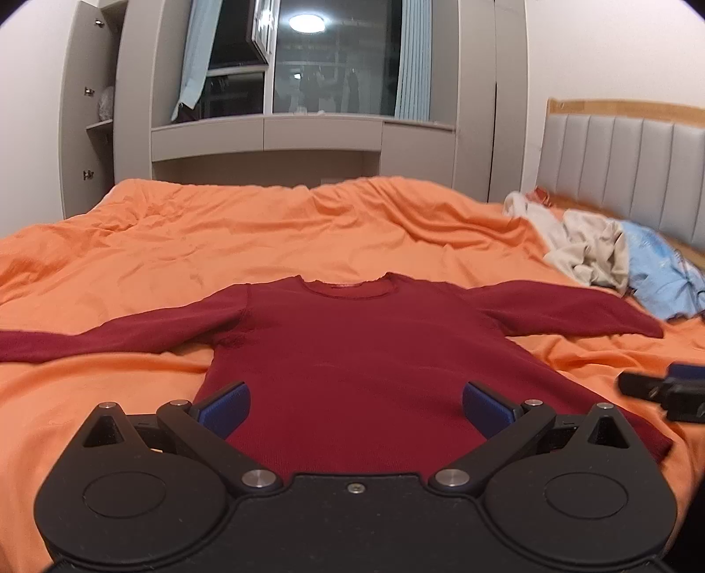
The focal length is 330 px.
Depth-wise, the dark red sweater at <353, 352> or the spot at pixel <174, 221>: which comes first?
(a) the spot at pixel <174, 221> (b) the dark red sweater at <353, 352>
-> (b) the dark red sweater at <353, 352>
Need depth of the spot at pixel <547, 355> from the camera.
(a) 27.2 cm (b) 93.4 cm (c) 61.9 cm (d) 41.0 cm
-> (d) 41.0 cm
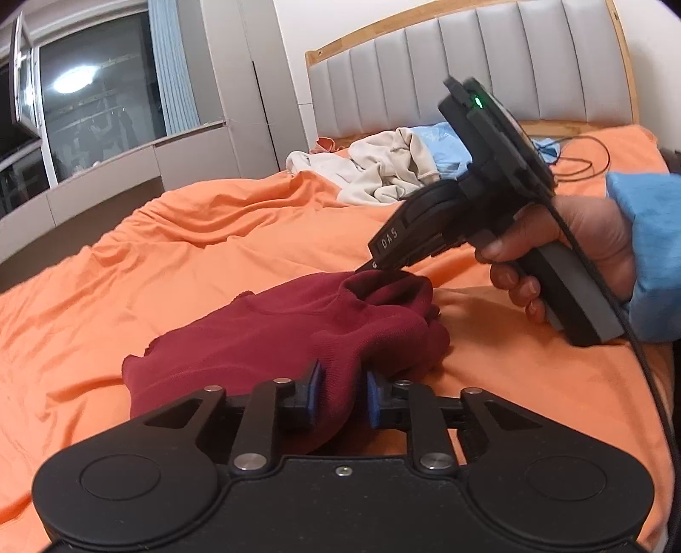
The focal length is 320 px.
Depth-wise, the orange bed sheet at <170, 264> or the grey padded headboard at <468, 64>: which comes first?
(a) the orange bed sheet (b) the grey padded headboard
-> (a) the orange bed sheet
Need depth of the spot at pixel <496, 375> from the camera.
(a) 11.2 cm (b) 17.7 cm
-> (b) 17.7 cm
